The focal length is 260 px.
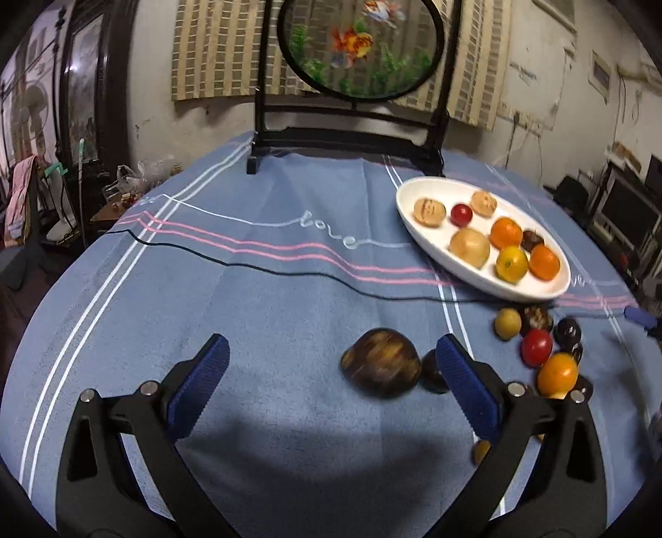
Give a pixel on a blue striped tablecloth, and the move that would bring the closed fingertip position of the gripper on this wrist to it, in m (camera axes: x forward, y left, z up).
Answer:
(257, 315), offset (0.045, 0.053, -0.003)

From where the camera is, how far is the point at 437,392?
142 mm

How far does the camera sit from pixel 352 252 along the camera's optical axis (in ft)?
0.806

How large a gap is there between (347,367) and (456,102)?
102.9 centimetres

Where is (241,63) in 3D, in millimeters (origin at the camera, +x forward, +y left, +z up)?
(796, 388, 856)

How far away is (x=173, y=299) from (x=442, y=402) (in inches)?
8.26

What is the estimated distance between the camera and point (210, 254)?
0.214m

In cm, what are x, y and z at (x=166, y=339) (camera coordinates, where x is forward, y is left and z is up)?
(14.7, 11.6, -5.4)

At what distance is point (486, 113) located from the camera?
0.781 m

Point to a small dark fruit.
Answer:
(432, 371)

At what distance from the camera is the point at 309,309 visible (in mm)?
185

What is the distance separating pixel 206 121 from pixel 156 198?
3.284 feet

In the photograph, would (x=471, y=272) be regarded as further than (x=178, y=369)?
Yes

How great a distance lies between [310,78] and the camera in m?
0.356

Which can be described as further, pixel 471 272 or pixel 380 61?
pixel 380 61

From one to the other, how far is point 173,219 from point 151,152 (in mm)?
1270

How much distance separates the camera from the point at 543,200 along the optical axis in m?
0.465

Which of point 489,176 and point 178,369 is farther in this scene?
point 489,176

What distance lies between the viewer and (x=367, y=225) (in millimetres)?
284
